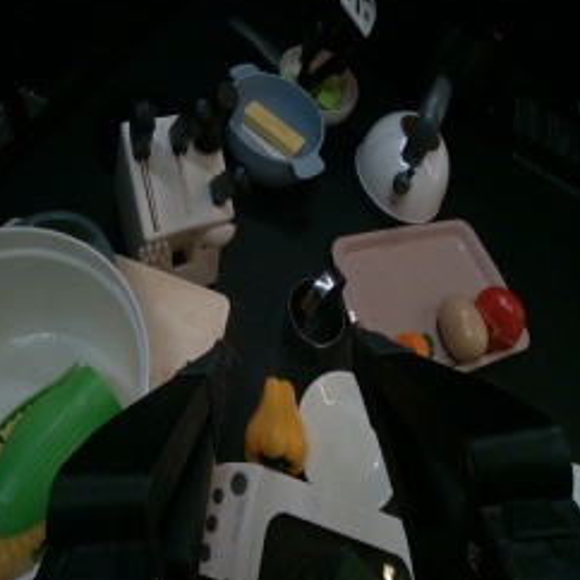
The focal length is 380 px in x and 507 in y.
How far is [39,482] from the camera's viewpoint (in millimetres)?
148

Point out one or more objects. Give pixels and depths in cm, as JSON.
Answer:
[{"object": "pink tray", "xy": [396, 260], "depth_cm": 44.5}, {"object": "tan round fruit", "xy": [463, 329], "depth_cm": 37.7}, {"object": "large white bowl", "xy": [49, 284], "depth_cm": 19.0}, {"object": "grey kettle", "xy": [408, 156], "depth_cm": 44.2}, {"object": "red pepper", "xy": [499, 315], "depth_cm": 38.0}, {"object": "green-and-yellow corn cob", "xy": [44, 439], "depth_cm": 15.2}]

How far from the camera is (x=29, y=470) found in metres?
0.15

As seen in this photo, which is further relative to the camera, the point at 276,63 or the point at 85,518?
the point at 276,63

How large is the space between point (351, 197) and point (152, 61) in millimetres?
306

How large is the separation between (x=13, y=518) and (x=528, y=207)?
63.7 cm

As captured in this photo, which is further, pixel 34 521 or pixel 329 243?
pixel 329 243

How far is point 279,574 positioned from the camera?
25.3cm

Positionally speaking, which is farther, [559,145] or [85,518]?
[559,145]

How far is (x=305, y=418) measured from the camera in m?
0.33

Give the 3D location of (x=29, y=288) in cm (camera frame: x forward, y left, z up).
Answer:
(19.0, 13.4, 0.0)

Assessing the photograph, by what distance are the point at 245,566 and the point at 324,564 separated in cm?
5.3

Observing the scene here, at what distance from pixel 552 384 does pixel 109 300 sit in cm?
46.3

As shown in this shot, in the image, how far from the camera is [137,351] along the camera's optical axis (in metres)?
0.17

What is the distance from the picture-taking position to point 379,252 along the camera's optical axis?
17.46 inches

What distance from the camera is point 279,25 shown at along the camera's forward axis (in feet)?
2.05

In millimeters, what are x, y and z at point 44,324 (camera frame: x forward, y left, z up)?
(202, 135, -14)

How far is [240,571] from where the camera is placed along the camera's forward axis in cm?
24.6
